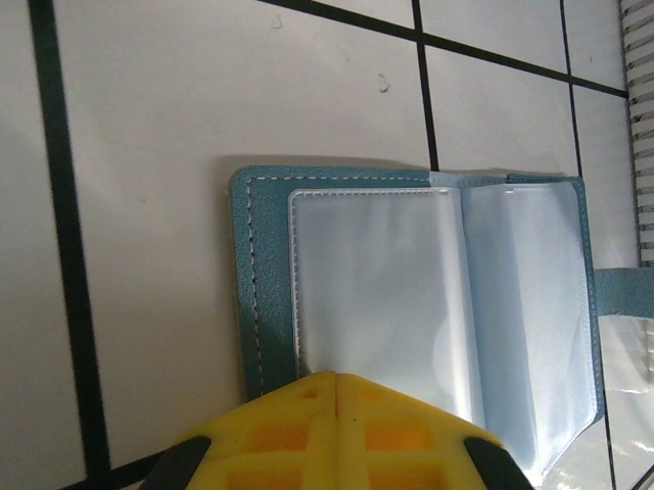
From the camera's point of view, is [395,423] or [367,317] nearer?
[395,423]

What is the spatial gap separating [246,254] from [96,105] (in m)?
0.040

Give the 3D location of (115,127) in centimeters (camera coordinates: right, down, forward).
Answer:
(-4.0, -2.3, 7.7)

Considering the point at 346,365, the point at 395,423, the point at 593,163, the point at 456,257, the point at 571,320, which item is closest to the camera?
the point at 395,423

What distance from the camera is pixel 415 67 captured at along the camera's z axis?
0.125 m

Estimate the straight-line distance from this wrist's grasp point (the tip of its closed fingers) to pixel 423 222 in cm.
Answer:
5.2

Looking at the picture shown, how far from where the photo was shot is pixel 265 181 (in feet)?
0.291

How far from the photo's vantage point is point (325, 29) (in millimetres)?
106

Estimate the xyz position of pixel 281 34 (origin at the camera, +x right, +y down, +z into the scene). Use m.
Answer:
(-0.011, -0.052, 0.098)

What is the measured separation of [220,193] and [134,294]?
0.089ft

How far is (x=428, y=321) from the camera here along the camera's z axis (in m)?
0.111

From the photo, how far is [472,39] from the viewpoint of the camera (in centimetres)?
14.2

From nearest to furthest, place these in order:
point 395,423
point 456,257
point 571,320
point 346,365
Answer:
point 395,423, point 346,365, point 456,257, point 571,320

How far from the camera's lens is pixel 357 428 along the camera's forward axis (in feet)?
0.221

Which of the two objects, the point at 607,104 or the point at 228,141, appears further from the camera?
the point at 607,104

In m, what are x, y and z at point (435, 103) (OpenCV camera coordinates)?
(0.035, -0.046, 0.129)

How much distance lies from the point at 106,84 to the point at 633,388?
25.7cm

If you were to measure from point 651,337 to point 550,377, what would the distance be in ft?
0.394

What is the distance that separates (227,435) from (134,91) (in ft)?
0.217

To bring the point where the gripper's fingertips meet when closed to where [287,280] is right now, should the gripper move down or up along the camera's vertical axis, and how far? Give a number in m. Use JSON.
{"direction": "up", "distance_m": 0.027}

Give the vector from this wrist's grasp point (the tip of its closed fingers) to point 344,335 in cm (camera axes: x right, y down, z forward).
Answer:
(0.3, -1.3, 0.3)

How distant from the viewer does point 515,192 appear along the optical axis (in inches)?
5.32

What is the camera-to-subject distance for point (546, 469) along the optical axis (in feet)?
0.442

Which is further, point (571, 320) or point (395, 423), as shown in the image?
point (571, 320)

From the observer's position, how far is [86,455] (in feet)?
0.234

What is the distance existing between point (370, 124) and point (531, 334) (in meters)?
0.089

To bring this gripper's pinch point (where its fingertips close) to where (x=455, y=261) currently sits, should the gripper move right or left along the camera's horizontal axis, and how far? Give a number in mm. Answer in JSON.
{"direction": "right", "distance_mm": 37}
